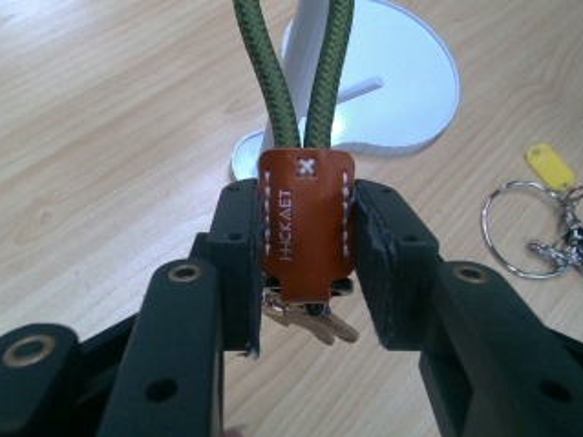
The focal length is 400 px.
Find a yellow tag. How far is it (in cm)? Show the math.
Position in the image: (551, 169)
Endpoints: (533, 146), (566, 188)
Size in pixels = sqrt((566 - 533)**2 + (188 - 146)**2) = 53 px
Real size ~ 4.8 cm
Depth = focal length * real size / size in pixels = 400 * 4.8 / 53 = 36.2 cm
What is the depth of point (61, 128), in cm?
29.3
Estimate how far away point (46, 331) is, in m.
0.063
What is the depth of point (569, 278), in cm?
33.3
